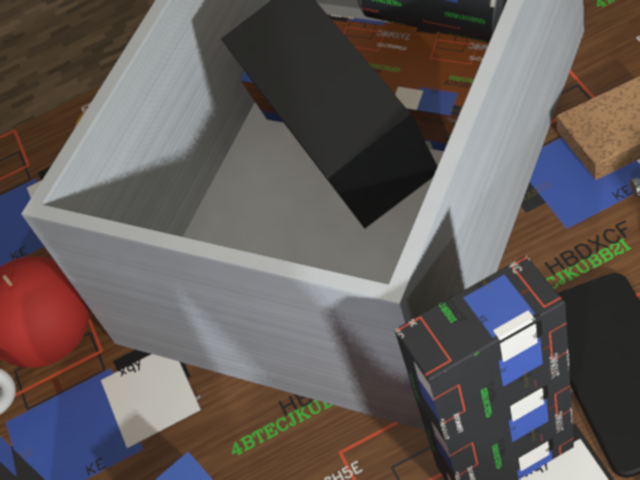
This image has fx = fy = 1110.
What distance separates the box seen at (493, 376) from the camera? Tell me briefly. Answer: Roughly 0.602 meters from the viewpoint.
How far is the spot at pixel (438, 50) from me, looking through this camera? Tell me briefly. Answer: 0.847 meters from the camera.
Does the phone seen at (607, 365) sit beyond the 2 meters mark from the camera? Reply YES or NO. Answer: NO
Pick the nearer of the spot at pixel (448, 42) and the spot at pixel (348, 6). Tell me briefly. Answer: The spot at pixel (448, 42), it seems.
